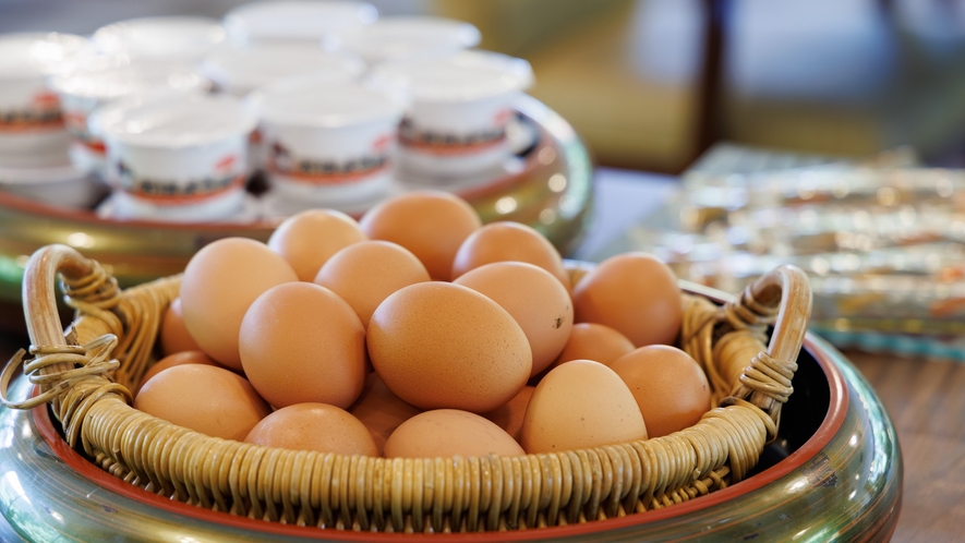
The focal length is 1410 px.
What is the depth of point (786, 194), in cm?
77.0
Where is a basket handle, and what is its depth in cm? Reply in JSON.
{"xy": [782, 341], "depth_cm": 42.8}
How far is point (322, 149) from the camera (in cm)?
65.1
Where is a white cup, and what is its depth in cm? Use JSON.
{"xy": [456, 110], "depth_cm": 69.8}
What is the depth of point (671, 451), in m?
0.399
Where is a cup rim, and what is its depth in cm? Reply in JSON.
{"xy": [456, 76], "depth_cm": 75.2}
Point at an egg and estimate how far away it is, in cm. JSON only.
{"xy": [448, 349], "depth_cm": 41.9}
